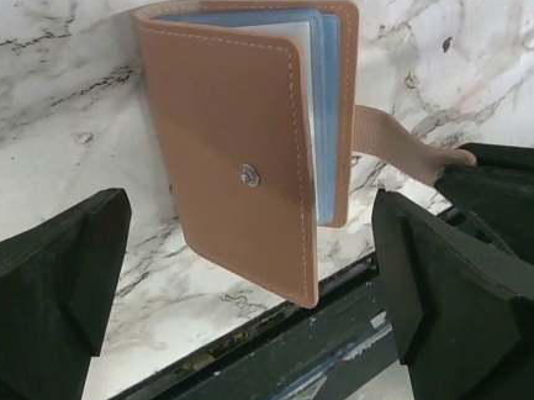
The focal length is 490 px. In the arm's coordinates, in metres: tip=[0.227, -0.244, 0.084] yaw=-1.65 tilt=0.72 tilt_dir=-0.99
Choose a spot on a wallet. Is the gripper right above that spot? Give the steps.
Wallet: at (260, 125)
Where the gripper would land: (187, 149)
Gap right in the picture ≈ 0.010 m
Gap up in the picture ≈ 0.020 m
Picture right, in the arm's axes = (cos(yaw), sin(yaw)) = (cos(-1.65), sin(-1.65)) = (-0.079, -0.997)
Picture up, in the arm's axes = (-sin(yaw), cos(yaw)) = (0.997, -0.079)
Move = gap right × picture right + gap up × picture up = 0.010 × (-0.079, -0.997) + 0.020 × (0.997, -0.079) = (0.019, -0.012) m
Target = tip + move = (0.227, -0.244) + (0.019, -0.012) = (0.246, -0.256) m
Length of the move = √(0.019² + (-0.012)²) = 0.022 m
Lined up (within 0.02 m)? 0.022 ≥ 0.02, so no
